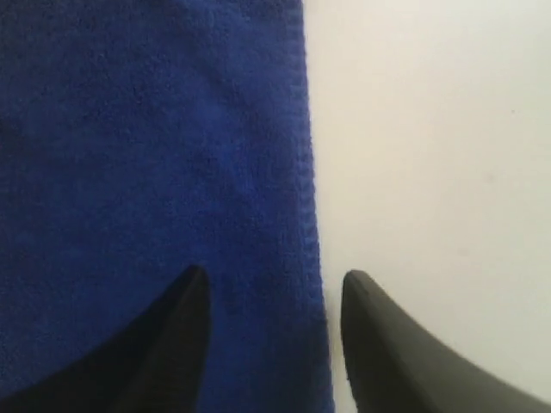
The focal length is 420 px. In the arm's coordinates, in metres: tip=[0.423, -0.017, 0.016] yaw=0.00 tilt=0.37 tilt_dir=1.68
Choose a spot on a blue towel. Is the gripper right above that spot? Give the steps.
Blue towel: pixel (156, 150)
Spot straight below the gripper: (274, 287)
Gap right in the picture ≈ -0.040 m
Gap up in the picture ≈ 0.044 m
Picture right, in the arm's axes = (cos(yaw), sin(yaw)) = (cos(0.00), sin(0.00)) = (1.000, 0.000)
Picture up, in the arm's axes = (-sin(yaw), cos(yaw)) = (0.000, 1.000)
Move = gap right · picture right + gap up · picture up = -0.040 · (1.000, 0.000) + 0.044 · (0.000, 1.000) = (-0.040, 0.044) m
Goal = tip + move = (0.423, -0.017) + (-0.040, 0.044) = (0.383, 0.027) m
Distance to move = √((-0.040)² + 0.044²) = 0.059 m
Lined up (within 0.02 m)? 0.059 ≥ 0.02, so no
